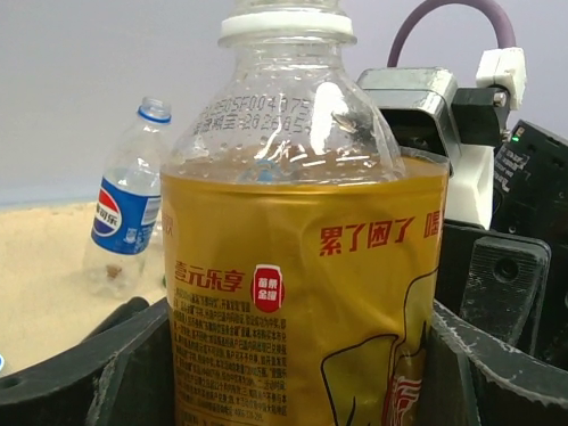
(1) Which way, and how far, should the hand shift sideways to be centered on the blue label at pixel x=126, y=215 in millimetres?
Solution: left: 192
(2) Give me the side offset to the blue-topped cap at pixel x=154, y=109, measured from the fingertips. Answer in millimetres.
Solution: left: 153
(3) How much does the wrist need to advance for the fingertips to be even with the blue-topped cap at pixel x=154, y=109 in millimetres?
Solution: 283
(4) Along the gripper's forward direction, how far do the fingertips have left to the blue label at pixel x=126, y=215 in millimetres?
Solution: 228
